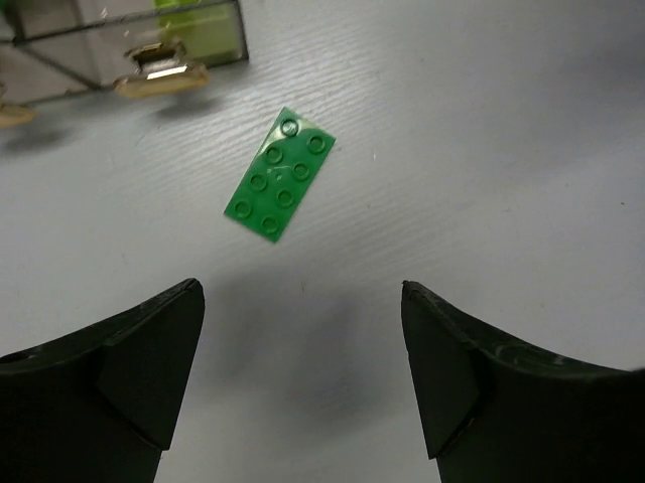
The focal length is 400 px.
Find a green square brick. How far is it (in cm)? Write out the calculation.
Pixel: (283, 170)
Edges: (250, 227), (310, 123)
Apparent span = sqrt((310 - 250)^2 + (227 - 123)^2) = 120 px
Real span ≈ 6.3 cm
Distance = focal length * real span / apparent span = 400 * 6.3 / 120 = 21.0 cm
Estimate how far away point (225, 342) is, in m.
0.224
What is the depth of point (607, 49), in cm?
21.8
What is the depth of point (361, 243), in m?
0.222
